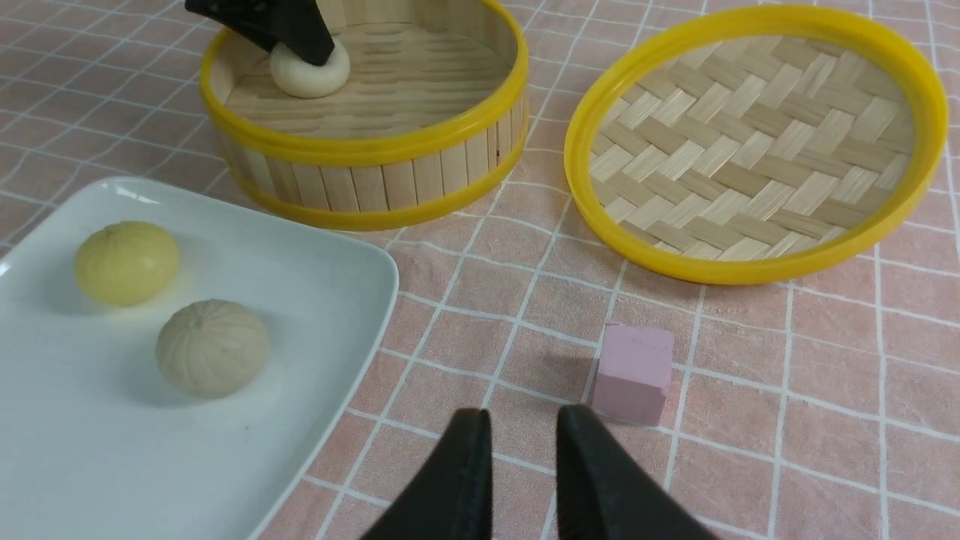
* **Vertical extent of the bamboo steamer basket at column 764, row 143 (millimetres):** 80
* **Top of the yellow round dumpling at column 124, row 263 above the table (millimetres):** 41
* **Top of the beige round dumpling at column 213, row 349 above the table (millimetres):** 41
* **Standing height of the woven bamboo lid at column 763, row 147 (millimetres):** 63
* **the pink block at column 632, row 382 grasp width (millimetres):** 34
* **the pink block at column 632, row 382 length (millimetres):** 48
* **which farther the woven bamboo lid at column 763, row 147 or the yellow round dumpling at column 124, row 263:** woven bamboo lid
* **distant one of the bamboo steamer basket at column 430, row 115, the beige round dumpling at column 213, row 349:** bamboo steamer basket
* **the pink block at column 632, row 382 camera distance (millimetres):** 321
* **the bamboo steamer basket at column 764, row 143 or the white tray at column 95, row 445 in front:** white tray
